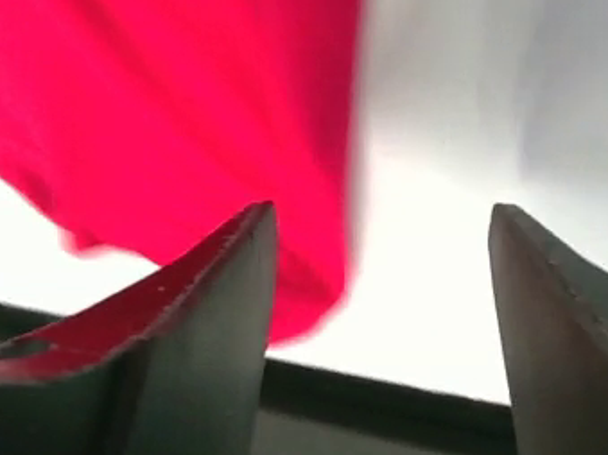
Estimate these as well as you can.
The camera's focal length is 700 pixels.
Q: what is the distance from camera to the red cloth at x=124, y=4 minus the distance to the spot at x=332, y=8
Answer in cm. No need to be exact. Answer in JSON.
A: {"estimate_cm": 3}
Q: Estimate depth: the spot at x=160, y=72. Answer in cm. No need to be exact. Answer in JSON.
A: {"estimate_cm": 21}
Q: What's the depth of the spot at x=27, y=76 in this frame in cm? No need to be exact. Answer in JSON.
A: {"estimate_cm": 25}
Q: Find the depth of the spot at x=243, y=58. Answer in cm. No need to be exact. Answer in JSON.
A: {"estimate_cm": 19}
